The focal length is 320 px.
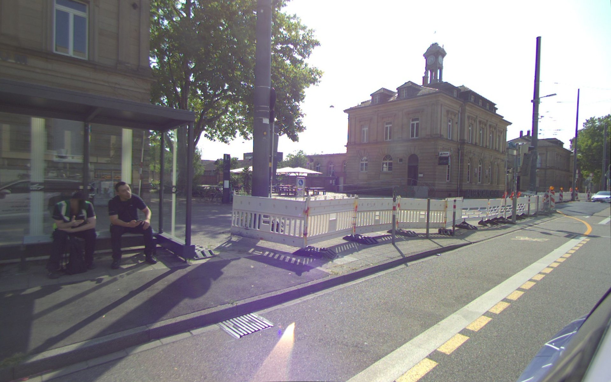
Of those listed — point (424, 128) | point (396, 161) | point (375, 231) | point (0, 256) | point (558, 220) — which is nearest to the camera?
point (0, 256)

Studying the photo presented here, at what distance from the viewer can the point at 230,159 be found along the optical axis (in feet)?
59.5

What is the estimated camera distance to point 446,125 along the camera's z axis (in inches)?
1296

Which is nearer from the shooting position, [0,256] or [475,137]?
[0,256]

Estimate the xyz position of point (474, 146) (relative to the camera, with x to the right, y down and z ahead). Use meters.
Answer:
(19.66, -4.44, 36.01)

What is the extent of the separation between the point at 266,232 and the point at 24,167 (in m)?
9.45

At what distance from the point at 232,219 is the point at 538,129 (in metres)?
28.5

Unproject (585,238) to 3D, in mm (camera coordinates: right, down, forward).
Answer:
(8536, 1480, 9510)

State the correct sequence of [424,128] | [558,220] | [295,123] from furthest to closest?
[424,128] > [295,123] > [558,220]

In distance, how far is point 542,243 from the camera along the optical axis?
877cm

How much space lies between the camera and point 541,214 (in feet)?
57.4

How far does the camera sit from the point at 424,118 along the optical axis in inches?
1325

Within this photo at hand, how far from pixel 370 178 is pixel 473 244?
98.1 ft

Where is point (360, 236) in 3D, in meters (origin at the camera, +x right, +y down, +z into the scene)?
(1.47, 1.17, 7.88)

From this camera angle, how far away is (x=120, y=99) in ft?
14.9

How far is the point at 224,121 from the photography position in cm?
2744

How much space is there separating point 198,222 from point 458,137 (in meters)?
33.2

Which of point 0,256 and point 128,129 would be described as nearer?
point 0,256

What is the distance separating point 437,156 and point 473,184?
8104 millimetres

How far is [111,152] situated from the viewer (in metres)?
12.8

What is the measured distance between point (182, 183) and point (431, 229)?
20.3 metres

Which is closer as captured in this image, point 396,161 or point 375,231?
point 375,231

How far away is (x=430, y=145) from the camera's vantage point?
3220 cm
